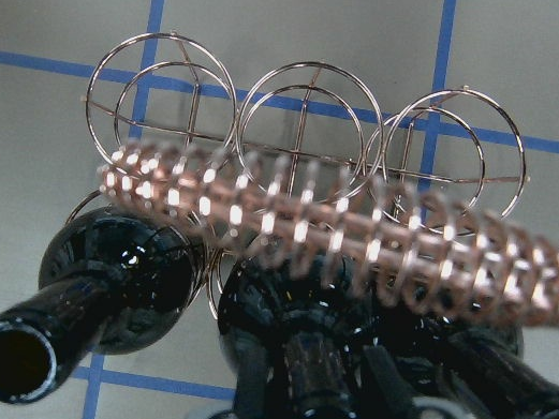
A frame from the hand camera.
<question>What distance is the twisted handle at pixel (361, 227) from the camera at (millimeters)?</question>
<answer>about 86 millimeters</answer>
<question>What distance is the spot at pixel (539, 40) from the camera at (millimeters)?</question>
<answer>about 401 millimeters</answer>
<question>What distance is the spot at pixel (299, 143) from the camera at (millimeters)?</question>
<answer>about 395 millimeters</answer>
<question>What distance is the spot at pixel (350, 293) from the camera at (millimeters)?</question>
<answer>about 221 millimeters</answer>
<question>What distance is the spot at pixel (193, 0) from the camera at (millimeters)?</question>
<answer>about 394 millimeters</answer>
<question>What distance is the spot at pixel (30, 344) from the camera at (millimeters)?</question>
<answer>about 144 millimeters</answer>
